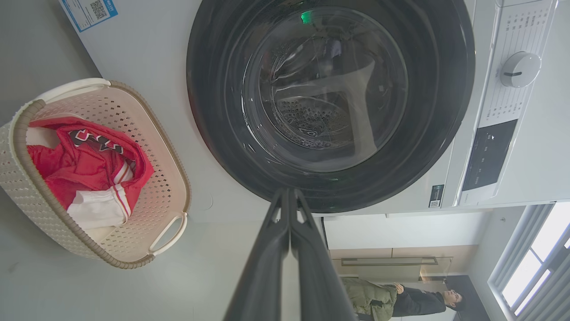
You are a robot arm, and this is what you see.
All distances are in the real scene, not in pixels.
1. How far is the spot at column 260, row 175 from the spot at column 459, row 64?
Straight line: 39cm.
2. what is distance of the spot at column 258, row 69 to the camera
That's 41cm.
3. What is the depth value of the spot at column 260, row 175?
It's 47cm away.
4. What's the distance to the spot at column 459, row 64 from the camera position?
Its depth is about 30cm.
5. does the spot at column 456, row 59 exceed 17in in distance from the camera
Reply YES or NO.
NO
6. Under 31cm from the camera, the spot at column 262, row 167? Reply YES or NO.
NO
